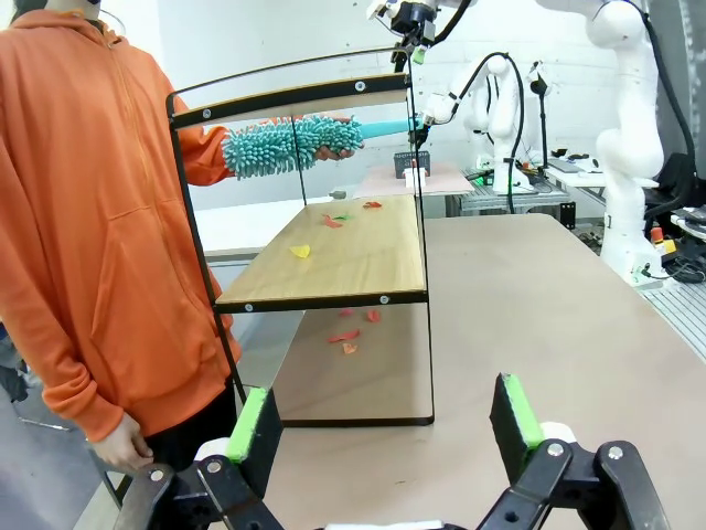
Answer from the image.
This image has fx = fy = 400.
Judging by eye, point (505, 188) is 196.6 centimeters from the camera.
Judging by eye, point (606, 480) is 7.4 centimeters from the camera.
Judging by eye, point (630, 66) is 69.6 centimeters from the camera.
Judging by eye, point (257, 360) is 215.6 centimeters from the camera.
Judging by eye, point (418, 319) is 61.7 centimeters from the camera.
Judging by eye, point (457, 149) is 330.1 centimeters from the camera.
Judging by eye, point (418, 23) is 74.4 centimeters from the camera.
From point (630, 66) to point (418, 319) it is 79.6 centimeters.
